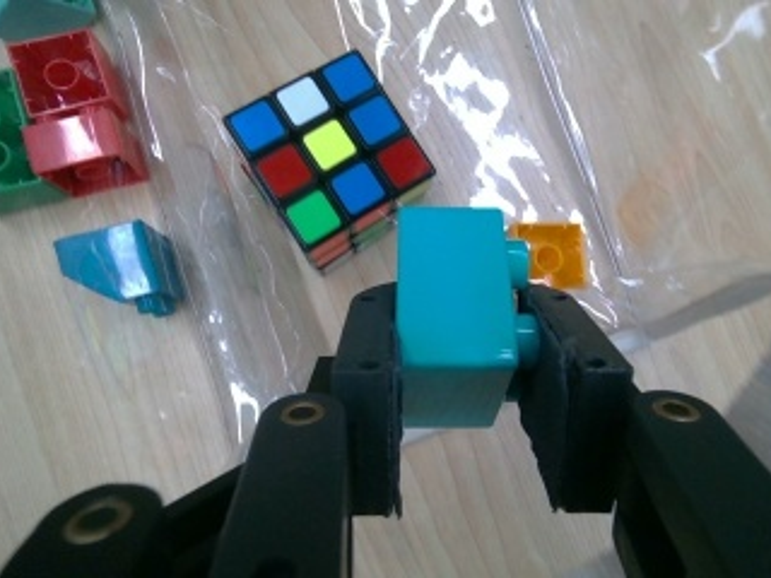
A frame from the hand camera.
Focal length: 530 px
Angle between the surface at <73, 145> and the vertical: 89°
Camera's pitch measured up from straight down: 9°
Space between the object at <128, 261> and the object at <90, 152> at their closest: 2.4 centimeters
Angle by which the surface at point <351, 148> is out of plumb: 89°
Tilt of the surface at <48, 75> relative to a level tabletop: 4°
